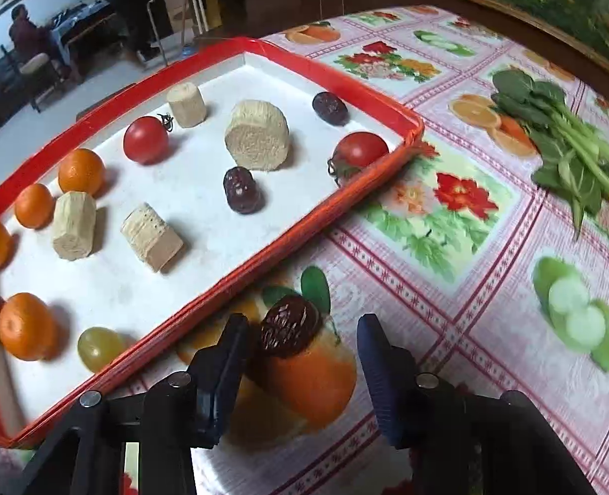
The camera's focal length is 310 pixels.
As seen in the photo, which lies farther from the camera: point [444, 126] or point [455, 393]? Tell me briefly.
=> It's point [444, 126].
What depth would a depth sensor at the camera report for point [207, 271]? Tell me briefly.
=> It's 144mm away.
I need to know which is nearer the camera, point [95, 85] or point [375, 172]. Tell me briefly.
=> Going with point [375, 172].
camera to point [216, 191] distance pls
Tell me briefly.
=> 170mm or so.
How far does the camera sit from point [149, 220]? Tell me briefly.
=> 129mm from the camera.
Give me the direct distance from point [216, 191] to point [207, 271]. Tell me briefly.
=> Around 51mm, point to point.
